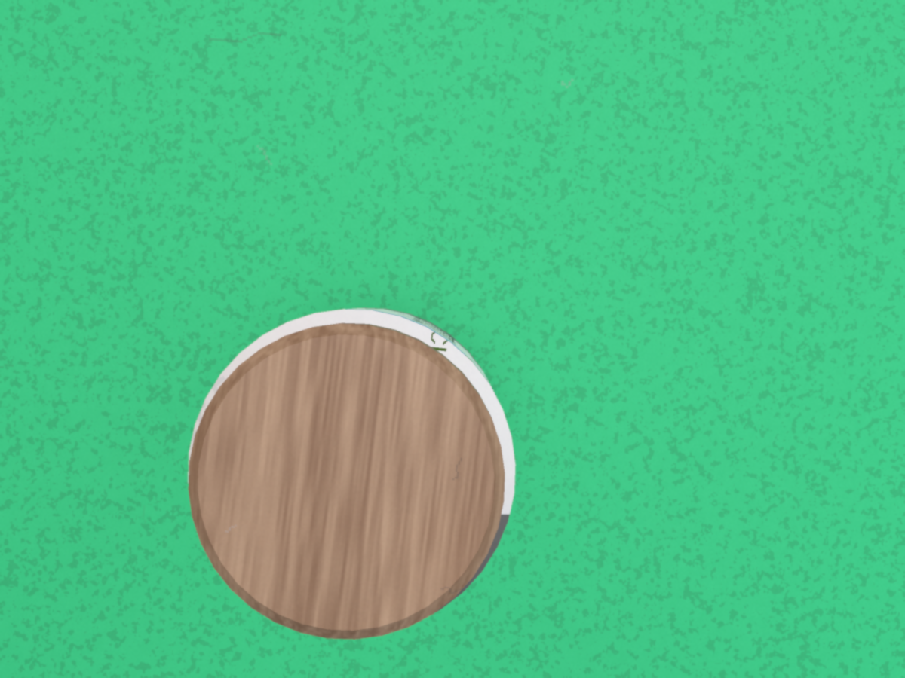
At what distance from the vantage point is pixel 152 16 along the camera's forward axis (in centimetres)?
45.4

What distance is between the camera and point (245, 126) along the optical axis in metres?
0.46

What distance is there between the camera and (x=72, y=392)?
0.46 m

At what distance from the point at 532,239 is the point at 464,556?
0.425 feet

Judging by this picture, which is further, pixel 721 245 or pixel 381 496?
pixel 721 245

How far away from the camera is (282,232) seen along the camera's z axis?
455mm

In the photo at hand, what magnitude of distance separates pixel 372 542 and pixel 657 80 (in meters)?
0.16

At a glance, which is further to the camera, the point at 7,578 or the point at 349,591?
the point at 7,578

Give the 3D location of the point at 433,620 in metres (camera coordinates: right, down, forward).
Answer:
(-0.005, 0.068, 0.457)

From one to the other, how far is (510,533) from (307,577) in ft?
0.40

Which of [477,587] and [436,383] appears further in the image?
[477,587]

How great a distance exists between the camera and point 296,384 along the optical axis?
343 millimetres

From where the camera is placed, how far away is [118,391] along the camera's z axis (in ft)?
1.50

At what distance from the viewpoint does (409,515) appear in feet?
1.13

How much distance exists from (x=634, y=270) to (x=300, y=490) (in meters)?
0.14

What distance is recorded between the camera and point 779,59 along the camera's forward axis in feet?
1.49

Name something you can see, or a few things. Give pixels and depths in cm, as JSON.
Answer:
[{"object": "jar", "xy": [351, 472], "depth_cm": 34.3}]

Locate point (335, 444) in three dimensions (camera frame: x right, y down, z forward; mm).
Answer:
(-21, 19, 343)
